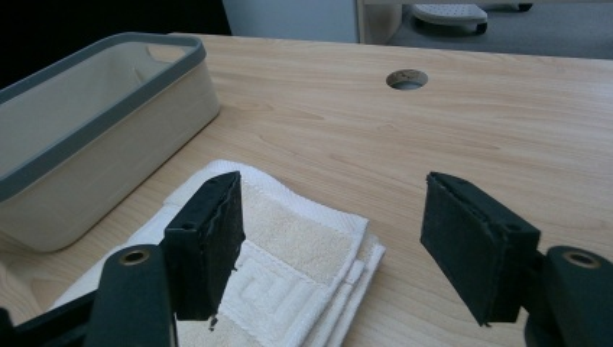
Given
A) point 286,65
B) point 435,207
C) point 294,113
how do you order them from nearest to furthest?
point 435,207, point 294,113, point 286,65

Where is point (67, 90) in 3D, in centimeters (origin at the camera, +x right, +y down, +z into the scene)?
(-30.5, -10.8, 39.9)

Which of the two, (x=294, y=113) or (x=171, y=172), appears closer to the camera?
(x=171, y=172)

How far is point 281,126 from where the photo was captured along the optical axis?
0.358 metres

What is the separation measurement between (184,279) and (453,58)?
0.428m

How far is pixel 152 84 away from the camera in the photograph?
0.302m

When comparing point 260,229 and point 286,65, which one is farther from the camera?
point 286,65

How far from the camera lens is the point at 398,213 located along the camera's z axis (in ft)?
0.809

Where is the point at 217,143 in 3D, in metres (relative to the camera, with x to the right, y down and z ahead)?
(-0.099, -0.035, 0.355)

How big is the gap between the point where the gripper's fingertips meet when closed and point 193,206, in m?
0.051

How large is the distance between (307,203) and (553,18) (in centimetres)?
198.5

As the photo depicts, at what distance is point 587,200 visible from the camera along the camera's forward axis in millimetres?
226

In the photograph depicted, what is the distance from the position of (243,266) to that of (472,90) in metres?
0.306

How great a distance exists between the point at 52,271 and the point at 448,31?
1898mm

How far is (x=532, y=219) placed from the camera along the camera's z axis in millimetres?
223

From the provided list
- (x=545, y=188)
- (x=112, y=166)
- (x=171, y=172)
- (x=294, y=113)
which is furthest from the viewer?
(x=294, y=113)

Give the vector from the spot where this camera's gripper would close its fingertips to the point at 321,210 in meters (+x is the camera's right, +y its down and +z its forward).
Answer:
(0.002, 0.017, 0.104)

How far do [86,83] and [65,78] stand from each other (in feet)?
0.073

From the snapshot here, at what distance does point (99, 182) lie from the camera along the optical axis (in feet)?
0.936

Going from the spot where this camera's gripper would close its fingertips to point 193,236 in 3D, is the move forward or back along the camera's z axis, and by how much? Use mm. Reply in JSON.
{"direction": "back", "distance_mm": 46}

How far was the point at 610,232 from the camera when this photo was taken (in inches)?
8.14

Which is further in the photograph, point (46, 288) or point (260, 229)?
point (46, 288)

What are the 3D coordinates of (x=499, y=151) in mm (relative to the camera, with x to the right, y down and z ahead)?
(171, -20, 274)

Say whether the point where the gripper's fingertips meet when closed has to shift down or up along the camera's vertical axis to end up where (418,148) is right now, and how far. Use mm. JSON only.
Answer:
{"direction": "up", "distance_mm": 33}

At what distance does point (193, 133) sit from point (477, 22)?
1.712 m

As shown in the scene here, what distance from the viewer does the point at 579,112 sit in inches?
11.44

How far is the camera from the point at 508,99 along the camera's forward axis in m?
0.321
